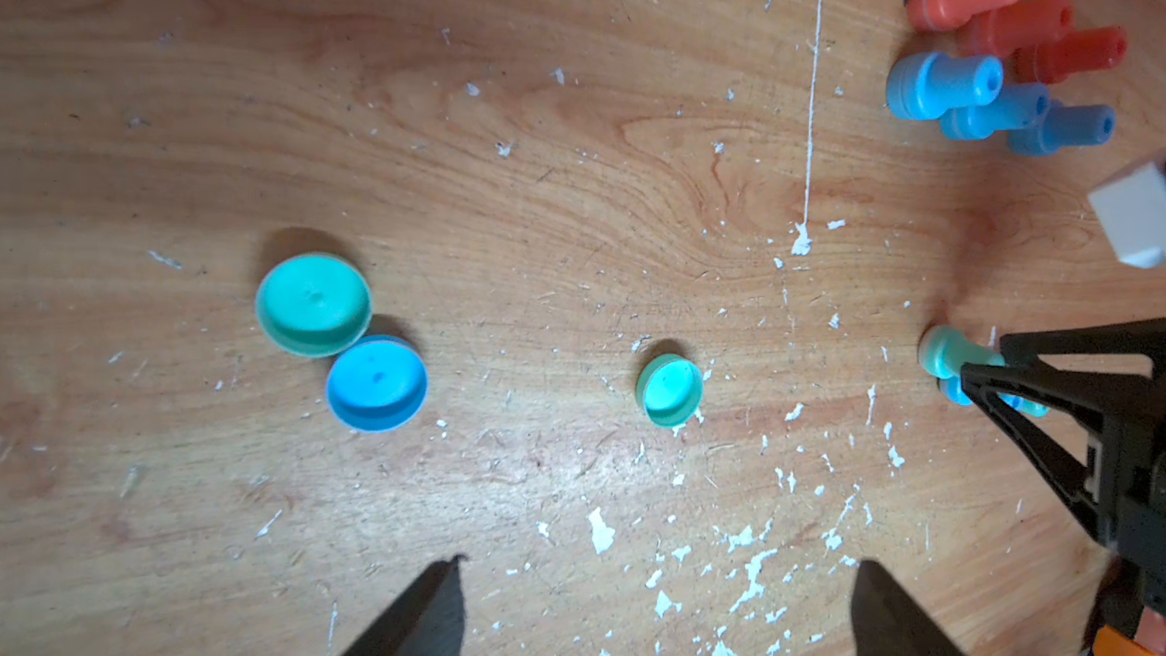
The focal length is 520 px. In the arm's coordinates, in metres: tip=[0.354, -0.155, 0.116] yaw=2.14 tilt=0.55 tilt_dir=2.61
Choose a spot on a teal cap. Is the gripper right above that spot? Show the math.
Teal cap: at (316, 292)
Going straight down, the gripper lands at: (514, 389)
Error right in the picture ≈ -0.053 m
Error up in the picture ≈ 0.039 m
Picture right, in the arm's axes = (cos(yaw), sin(yaw)) = (cos(2.14), sin(2.14)) = (-0.539, 0.842)
Picture up, in the arm's axes = (-sin(yaw), cos(yaw)) = (-0.842, -0.539)
Move = error right · picture right + error up · picture up = -0.053 · (-0.539, 0.842) + 0.039 · (-0.842, -0.539) = (-0.004, -0.066) m
Target = tip + move = (0.354, -0.155) + (-0.004, -0.066) = (0.350, -0.221) m
Distance to move = √((-0.004)² + (-0.066)²) = 0.066 m
Lined up (within 0.02 m)? 0.066 ≥ 0.02, so no
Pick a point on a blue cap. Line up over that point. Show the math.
Blue cap: at (377, 376)
Going straight down, the gripper lands at: (514, 389)
Error right in the picture ≈ -0.041 m
Error up in the picture ≈ 0.013 m
Picture right, in the arm's axes = (cos(yaw), sin(yaw)) = (cos(2.14), sin(2.14)) = (-0.539, 0.842)
Picture up, in the arm's axes = (-sin(yaw), cos(yaw)) = (-0.842, -0.539)
Move = error right · picture right + error up · picture up = -0.041 · (-0.539, 0.842) + 0.013 · (-0.842, -0.539) = (0.011, -0.042) m
Target = tip + move = (0.354, -0.155) + (0.011, -0.042) = (0.365, -0.197) m
Distance to move = √(0.011² + (-0.042)²) = 0.043 m
Already lined up (within 0.02 m)? 0.043 ≥ 0.02, so no
